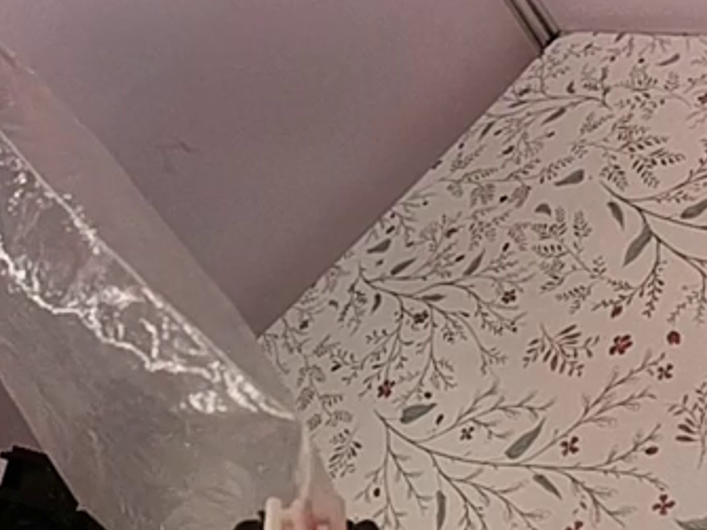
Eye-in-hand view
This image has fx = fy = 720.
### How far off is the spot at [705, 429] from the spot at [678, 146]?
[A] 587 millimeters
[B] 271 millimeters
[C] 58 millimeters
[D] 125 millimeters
[B]

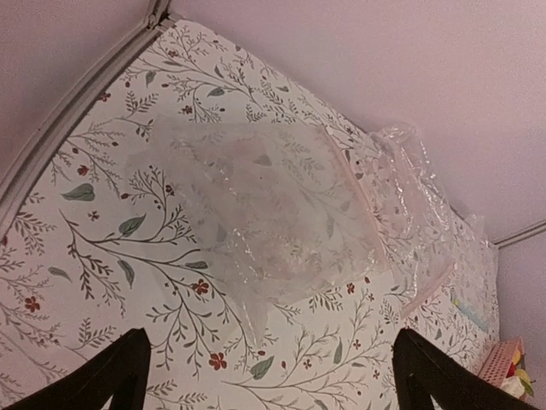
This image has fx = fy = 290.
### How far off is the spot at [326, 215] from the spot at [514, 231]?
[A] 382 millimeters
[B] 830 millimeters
[B]

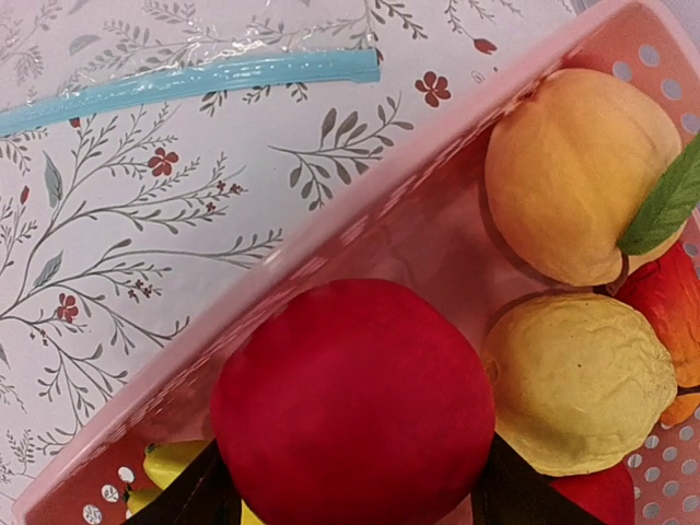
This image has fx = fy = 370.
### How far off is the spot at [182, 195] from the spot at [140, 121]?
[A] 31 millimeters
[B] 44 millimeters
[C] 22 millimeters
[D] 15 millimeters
[B]

